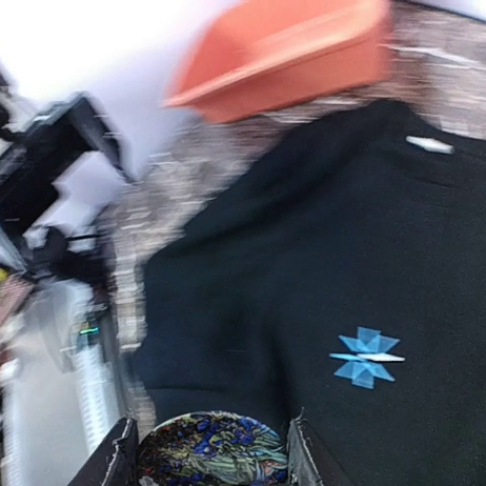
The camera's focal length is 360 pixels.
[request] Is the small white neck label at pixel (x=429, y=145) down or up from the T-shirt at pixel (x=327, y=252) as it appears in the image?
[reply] Up
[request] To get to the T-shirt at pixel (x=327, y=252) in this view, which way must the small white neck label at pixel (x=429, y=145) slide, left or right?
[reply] Left
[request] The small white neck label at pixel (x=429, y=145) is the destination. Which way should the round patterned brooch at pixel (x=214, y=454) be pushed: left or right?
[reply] Right
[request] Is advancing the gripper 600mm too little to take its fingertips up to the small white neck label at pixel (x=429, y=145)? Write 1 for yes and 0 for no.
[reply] 0
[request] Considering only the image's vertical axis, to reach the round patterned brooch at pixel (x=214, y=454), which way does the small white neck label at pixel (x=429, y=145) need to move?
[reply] Down
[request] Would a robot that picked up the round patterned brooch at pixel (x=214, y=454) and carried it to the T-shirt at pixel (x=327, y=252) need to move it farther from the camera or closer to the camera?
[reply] Farther
